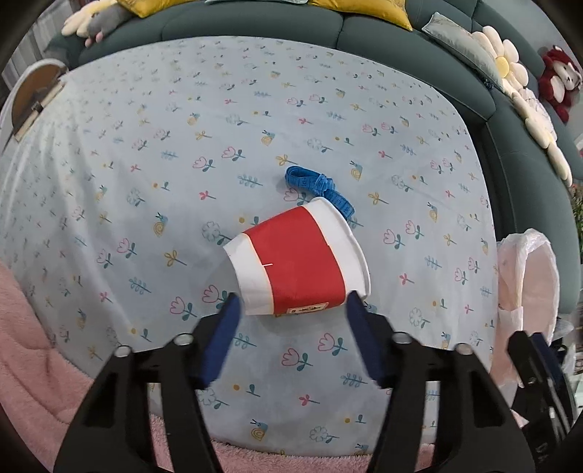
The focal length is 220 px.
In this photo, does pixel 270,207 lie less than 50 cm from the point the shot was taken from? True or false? True.
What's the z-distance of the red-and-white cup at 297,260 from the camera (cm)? 14.0 cm.
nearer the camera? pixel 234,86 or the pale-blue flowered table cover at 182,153 The pale-blue flowered table cover at 182,153.
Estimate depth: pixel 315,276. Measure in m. 0.139 m.
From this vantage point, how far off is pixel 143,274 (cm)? 15.9 cm.
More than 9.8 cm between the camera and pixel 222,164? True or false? True.
